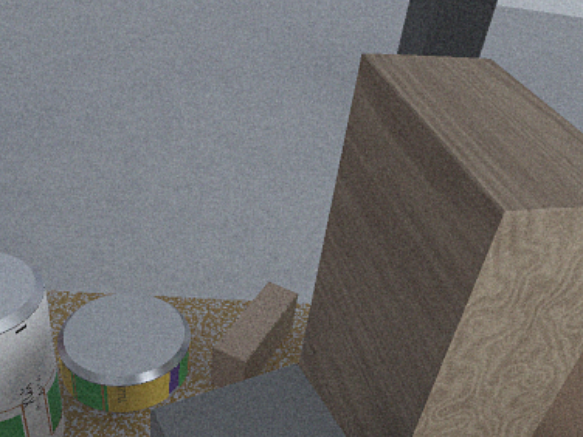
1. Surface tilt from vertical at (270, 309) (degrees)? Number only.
90
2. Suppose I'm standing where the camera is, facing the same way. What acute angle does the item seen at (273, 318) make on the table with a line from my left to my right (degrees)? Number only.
64
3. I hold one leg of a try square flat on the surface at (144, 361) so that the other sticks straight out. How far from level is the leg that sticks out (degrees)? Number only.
90
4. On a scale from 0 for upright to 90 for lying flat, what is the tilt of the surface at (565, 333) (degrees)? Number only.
0
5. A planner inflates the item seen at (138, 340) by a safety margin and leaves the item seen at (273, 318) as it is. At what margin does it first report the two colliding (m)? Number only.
0.016
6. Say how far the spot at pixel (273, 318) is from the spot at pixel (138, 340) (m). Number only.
0.093
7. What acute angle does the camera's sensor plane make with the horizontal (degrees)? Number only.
56
